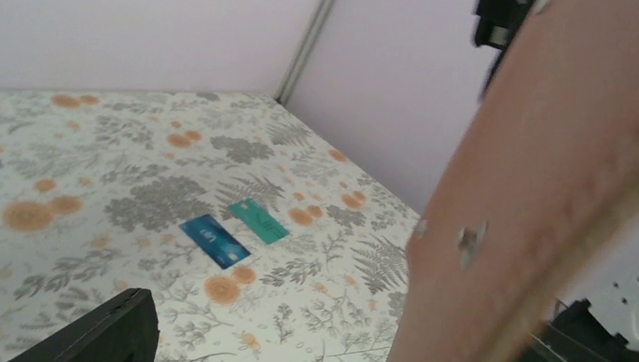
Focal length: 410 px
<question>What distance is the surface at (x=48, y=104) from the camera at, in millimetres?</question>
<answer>About 577 mm from the camera.</answer>
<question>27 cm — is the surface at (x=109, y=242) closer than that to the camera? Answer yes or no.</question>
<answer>no</answer>
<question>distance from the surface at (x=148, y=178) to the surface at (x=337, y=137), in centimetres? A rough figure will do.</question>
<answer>Looks like 54 cm.</answer>
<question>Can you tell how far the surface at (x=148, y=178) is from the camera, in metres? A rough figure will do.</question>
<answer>That's 0.55 m.</answer>
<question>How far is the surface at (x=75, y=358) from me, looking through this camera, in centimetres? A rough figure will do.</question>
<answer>6 cm, roughly.</answer>
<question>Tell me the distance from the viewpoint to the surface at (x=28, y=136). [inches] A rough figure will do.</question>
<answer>It's roughly 20 in from the lens.</answer>
